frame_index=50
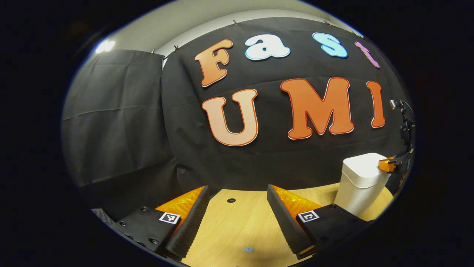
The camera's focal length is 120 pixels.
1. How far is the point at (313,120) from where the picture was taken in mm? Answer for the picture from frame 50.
about 408 millimeters
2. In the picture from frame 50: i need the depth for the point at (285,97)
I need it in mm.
about 440 millimeters
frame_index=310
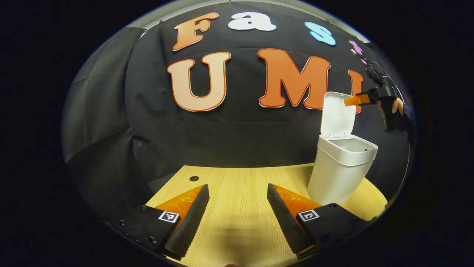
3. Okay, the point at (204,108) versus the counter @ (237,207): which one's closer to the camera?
the counter @ (237,207)
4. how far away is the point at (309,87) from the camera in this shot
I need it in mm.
about 412 millimeters
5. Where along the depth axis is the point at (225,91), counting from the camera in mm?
about 451 millimeters
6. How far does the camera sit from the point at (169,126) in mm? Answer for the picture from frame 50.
about 608 millimeters
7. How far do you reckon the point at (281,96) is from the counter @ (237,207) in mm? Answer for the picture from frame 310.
about 543 millimeters
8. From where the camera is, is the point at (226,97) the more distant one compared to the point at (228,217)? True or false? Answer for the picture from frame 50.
true
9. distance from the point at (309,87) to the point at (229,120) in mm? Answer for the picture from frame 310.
about 402 millimeters
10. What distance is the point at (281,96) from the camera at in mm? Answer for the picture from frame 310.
about 446 millimeters
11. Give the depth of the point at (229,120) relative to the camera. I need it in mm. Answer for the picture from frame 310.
about 519 millimeters
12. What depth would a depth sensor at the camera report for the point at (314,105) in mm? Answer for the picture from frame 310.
about 445 millimeters
